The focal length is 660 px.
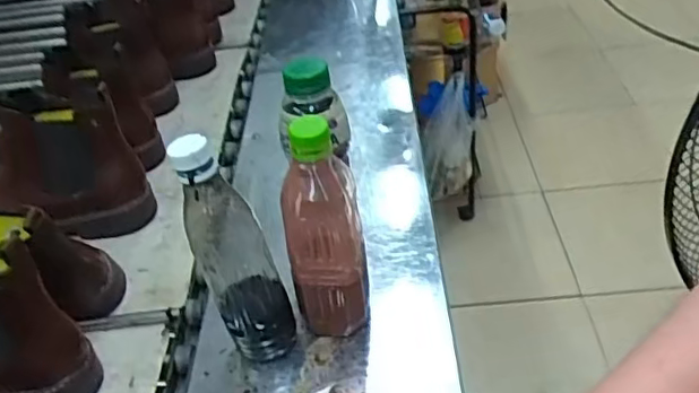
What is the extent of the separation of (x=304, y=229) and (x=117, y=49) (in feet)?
1.34

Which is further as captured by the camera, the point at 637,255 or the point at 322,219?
the point at 637,255

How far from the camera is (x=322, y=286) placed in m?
0.55

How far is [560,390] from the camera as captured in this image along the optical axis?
4.947 ft

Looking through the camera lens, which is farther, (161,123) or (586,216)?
(586,216)

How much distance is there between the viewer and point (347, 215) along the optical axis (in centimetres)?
51.7

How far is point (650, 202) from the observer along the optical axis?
1678 millimetres

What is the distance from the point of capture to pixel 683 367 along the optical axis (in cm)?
32.4

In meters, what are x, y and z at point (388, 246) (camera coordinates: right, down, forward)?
(0.039, 0.051, 0.665)

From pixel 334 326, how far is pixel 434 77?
1.16 metres

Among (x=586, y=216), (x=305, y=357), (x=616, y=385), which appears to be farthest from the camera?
(x=586, y=216)

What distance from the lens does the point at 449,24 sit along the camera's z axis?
1454 millimetres

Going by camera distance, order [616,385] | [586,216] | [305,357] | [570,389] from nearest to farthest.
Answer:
[616,385] < [305,357] < [570,389] < [586,216]

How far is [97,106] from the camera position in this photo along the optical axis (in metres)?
0.70

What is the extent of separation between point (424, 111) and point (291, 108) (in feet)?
4.02

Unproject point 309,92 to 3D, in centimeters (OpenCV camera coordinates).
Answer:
(-3.4, -8.9, 56.3)

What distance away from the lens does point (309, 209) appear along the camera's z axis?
0.50 metres

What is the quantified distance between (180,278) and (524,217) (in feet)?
4.05

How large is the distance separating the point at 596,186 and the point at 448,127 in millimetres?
533

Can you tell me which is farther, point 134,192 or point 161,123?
point 161,123

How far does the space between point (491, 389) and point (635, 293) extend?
1.295 feet

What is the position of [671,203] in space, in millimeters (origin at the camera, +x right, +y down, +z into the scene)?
(260, 6, 534)

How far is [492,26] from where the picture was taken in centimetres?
141.7
